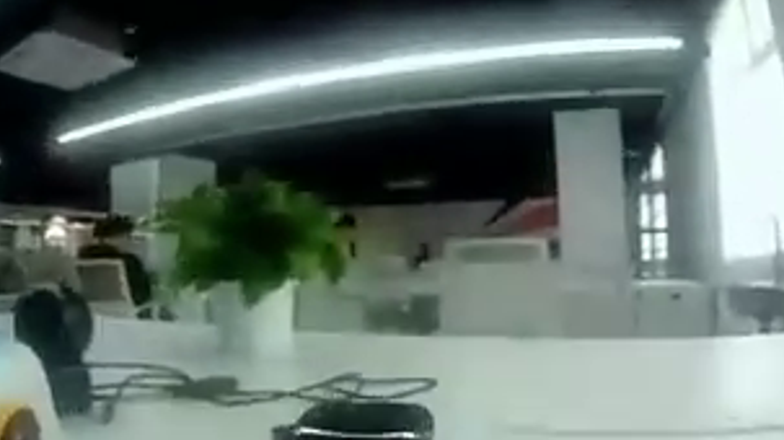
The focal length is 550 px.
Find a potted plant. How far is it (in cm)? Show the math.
Pixel: (254, 234)
Endpoints: (175, 285), (343, 243)
Size in the image = sqrt((343 - 175)^2 + (285 - 243)^2) = 173 px
Real size ≈ 28.5 cm
Depth = focal length * real size / size in the image = 550 * 28.5 / 173 = 90.6 cm
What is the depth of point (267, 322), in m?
0.891
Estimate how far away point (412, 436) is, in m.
0.097
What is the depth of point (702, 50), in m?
3.796
